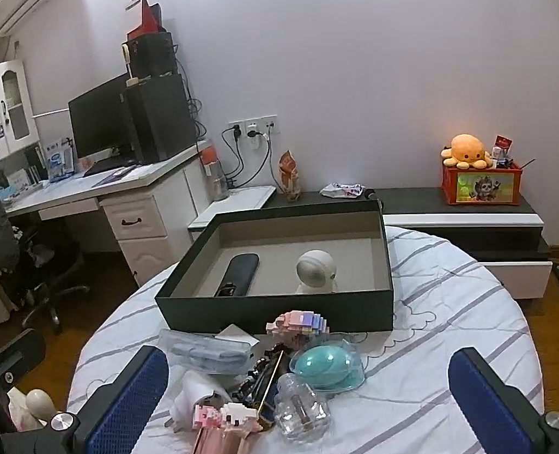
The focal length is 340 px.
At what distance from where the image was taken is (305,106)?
145.5 cm

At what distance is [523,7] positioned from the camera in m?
0.932

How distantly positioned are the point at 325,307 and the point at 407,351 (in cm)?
9.7

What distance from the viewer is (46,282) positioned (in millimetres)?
1646

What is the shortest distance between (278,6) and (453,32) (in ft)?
2.485

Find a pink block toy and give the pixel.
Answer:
[302,320]

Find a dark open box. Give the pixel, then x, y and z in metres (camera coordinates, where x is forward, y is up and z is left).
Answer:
[277, 312], at (0.353, -0.091, 0.003)

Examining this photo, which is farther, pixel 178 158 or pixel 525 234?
pixel 178 158

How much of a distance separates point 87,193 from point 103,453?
1.514m

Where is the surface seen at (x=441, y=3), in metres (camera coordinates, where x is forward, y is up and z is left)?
(1.066, 0.965, -0.649)

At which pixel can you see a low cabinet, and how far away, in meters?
(475, 220), 1.101 meters

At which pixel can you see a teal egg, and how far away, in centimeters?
(325, 363), 28.9 centimeters

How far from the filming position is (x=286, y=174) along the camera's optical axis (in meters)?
1.508

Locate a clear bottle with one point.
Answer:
(302, 407)

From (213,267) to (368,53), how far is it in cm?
119.4

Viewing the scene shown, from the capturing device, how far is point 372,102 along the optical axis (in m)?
1.365

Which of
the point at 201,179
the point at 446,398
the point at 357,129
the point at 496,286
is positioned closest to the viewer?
the point at 446,398

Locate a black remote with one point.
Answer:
(238,274)

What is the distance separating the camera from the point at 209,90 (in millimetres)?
1534

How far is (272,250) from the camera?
54.4 centimetres

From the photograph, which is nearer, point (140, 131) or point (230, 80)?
point (140, 131)

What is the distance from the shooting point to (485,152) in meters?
1.145

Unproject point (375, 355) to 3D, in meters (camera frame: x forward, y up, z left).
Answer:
(0.312, -0.129, -0.095)
